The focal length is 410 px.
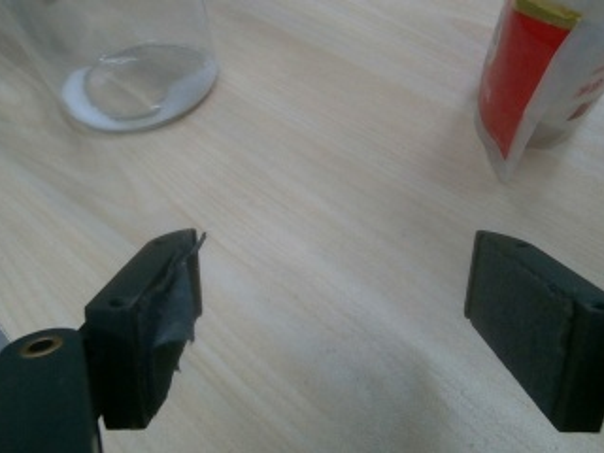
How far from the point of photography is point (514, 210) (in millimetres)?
161

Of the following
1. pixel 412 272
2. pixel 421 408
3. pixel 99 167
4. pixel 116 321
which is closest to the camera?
pixel 116 321

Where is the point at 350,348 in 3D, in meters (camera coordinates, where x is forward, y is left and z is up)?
(0.133, -0.016, -0.040)

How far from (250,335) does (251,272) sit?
0.91 inches

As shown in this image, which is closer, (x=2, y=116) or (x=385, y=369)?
(x=385, y=369)

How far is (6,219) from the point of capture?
0.167m

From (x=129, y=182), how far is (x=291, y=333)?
0.320ft

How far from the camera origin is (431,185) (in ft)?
0.553

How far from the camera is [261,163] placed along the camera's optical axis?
178 mm

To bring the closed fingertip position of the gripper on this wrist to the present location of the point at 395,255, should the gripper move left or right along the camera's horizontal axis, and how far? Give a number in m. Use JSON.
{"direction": "right", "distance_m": 0.027}

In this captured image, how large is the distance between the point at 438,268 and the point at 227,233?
8.0cm

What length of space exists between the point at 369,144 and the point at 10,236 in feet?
0.505

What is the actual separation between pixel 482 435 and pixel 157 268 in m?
0.104

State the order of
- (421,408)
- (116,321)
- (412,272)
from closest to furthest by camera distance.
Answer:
(116,321) → (421,408) → (412,272)

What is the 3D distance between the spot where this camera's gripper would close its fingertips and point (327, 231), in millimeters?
46

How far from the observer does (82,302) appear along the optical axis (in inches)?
5.73

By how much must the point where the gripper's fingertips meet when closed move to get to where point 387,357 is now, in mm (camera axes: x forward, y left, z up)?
(19, -20, -35)

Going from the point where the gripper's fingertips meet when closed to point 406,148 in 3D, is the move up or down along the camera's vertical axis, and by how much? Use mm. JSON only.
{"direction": "up", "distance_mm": 41}

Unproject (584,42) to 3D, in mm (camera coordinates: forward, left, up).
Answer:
(123, -84, 55)

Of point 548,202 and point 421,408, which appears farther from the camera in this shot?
point 548,202

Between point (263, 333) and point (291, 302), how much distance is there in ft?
0.047

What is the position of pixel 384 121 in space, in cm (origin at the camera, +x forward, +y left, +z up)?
(18.9, -3.8, 4.8)

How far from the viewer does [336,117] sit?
19.2 cm

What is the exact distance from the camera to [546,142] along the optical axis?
6.86 inches

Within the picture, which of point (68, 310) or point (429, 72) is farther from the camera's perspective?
point (429, 72)

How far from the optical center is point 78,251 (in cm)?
15.8

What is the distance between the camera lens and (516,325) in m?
0.081
